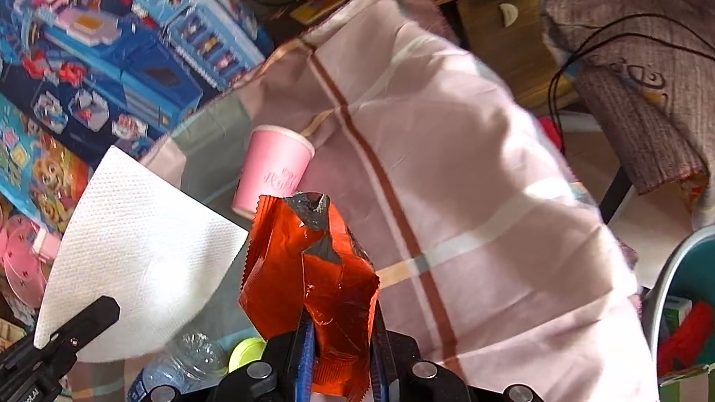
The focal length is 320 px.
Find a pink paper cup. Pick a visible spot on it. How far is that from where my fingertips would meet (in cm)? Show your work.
Where the fingertips would meet: pixel (343, 319), depth ≈ 12.9 cm
Pink paper cup: pixel (278, 156), depth ≈ 29.6 cm
Forward = object depth − fingertip depth = 29.6 − 12.9 = 16.7 cm
Right of the fingertips ≈ -6.2 cm
Down from the fingertips ≈ -10.9 cm
Distance = √(forward² + right² + down²) = √(16.7² + (-6.2)² + (-10.9)²) = 20.9 cm
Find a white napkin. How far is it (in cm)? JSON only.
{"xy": [143, 245], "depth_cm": 16.5}
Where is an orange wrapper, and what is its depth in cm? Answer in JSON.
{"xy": [303, 259], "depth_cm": 10.4}
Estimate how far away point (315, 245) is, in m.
0.108
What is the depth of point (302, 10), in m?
0.583
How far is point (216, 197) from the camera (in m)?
0.402
